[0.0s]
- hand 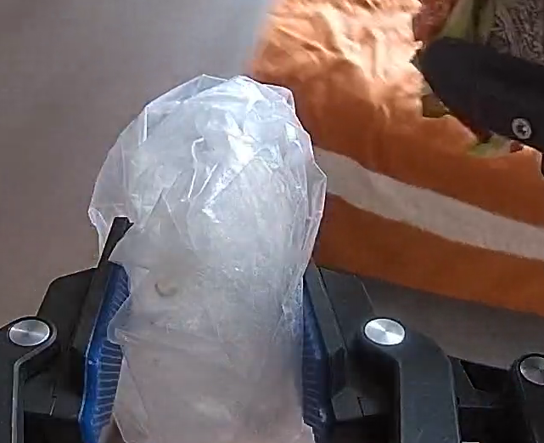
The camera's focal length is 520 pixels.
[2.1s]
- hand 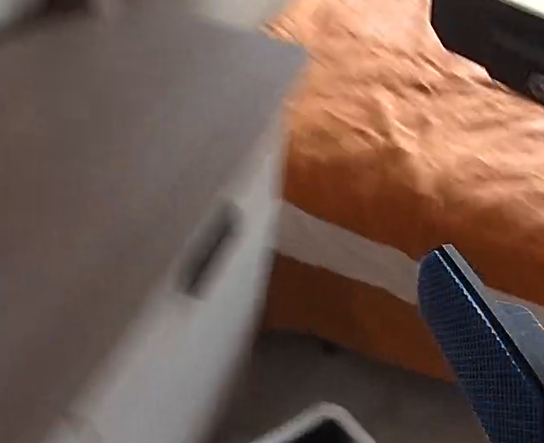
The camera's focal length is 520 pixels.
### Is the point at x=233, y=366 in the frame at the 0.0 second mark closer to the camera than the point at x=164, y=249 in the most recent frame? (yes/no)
Yes.

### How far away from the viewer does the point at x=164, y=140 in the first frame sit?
Approximately 10.9 centimetres.

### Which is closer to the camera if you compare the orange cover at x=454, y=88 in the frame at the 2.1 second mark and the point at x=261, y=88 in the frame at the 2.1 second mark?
The point at x=261, y=88 in the frame at the 2.1 second mark.

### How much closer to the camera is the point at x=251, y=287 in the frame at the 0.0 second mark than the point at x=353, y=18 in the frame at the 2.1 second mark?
98.2 centimetres.

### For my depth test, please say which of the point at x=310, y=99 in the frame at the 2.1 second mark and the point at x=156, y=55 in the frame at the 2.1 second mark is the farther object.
The point at x=310, y=99 in the frame at the 2.1 second mark.

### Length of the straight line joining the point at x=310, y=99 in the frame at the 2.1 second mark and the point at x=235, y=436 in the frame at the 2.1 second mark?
Approximately 64.0 centimetres.

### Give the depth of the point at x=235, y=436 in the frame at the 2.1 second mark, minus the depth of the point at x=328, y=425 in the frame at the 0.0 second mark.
88.8 centimetres.

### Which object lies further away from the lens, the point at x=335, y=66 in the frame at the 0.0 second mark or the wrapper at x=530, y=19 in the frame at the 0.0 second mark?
The point at x=335, y=66 in the frame at the 0.0 second mark.

